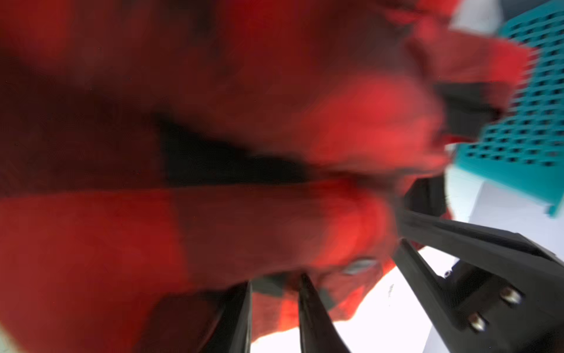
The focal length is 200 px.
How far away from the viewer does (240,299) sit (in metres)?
0.076

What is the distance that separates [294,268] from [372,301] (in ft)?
0.754

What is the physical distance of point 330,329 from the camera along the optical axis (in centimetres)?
6.2

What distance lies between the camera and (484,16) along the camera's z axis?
0.230 m

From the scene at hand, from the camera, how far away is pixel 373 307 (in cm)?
26.0

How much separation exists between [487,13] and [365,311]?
36.6 cm

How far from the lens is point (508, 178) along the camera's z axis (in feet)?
0.799

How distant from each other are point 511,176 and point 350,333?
26.5cm

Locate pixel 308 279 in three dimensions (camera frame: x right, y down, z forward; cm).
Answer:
(1.3, 4.4, 8.8)

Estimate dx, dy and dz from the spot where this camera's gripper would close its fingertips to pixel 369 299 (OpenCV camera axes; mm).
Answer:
(115, 96, 154)

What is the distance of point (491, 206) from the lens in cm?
47.7

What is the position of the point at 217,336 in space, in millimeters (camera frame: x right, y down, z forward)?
(-19, 47, 60)

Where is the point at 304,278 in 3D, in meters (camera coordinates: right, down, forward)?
(0.012, 0.044, 0.088)

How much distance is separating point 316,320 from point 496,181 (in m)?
0.335

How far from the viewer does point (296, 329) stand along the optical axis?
18.4 centimetres

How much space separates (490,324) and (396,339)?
33.3 cm

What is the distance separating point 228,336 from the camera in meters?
0.060

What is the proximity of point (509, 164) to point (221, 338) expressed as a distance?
1.165ft

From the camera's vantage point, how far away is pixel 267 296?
0.301ft
